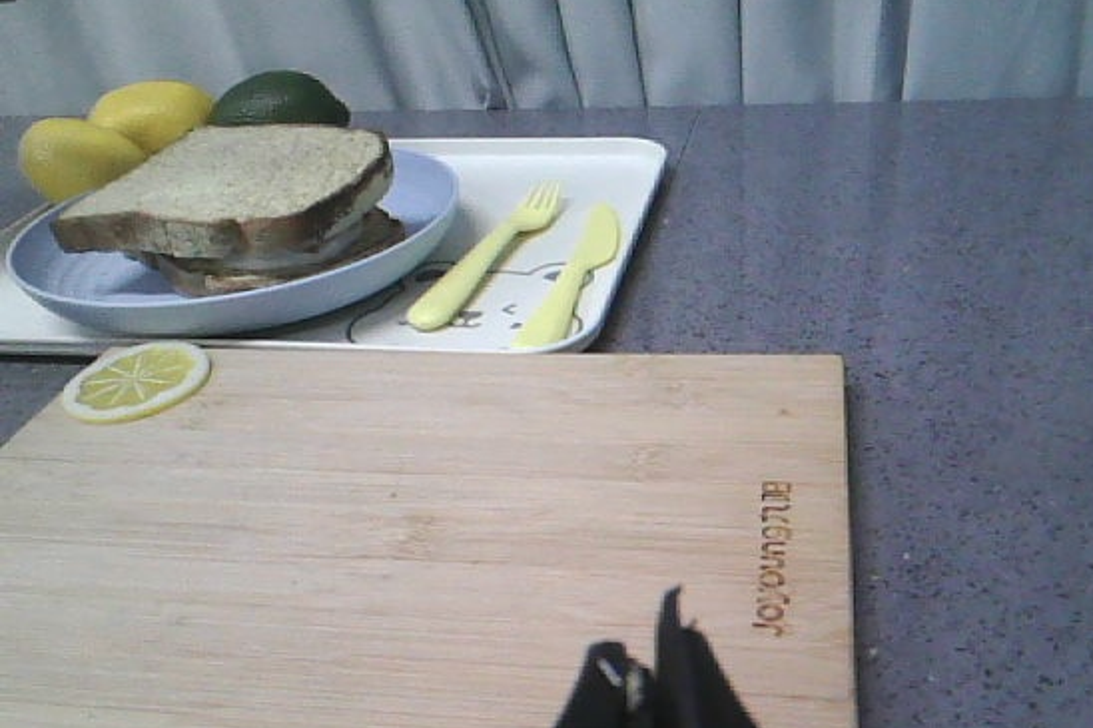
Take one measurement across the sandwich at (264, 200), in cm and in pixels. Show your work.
Actual span ≈ 16.3 cm
Edge pixels: (53, 236), (390, 180)
Span in the image = √((390 - 53)² + (236 - 180)²) = 342 px
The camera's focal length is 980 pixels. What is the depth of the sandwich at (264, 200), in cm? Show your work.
Depth = focal length × actual span / span in the image = 980 × 16.3 / 342 = 46.7 cm
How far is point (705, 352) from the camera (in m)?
0.442
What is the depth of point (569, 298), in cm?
47.7
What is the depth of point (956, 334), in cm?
43.7
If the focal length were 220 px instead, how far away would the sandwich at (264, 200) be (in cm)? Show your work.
Depth = focal length × actual span / span in the image = 220 × 16.3 / 342 = 10.5 cm
